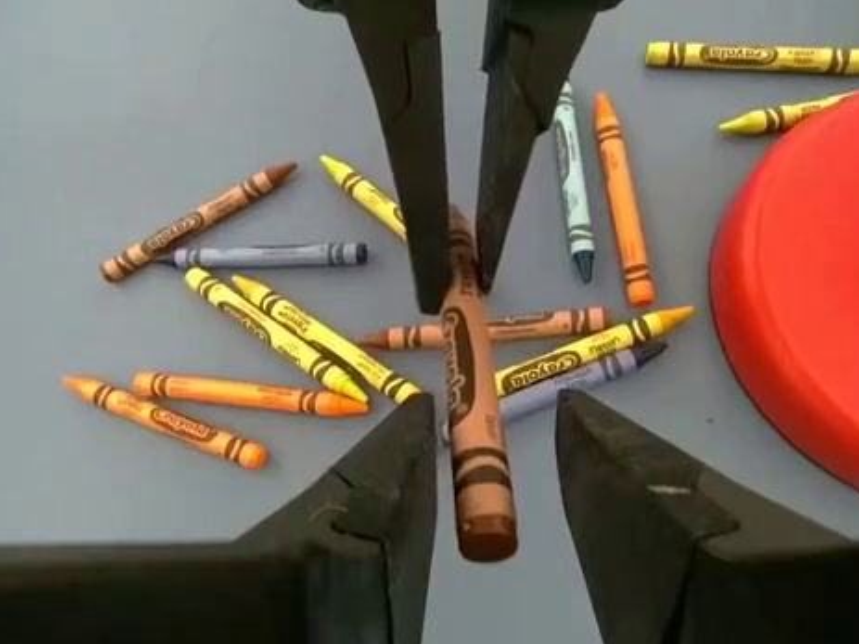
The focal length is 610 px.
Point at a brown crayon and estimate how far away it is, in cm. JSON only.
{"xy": [266, 180], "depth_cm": 25.1}
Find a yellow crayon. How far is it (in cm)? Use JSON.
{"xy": [262, 297], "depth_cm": 23.4}
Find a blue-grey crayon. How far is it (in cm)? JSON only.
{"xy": [329, 255], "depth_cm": 23.6}
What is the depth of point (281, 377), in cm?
22.9
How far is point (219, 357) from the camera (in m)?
0.235
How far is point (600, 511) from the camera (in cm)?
8.3
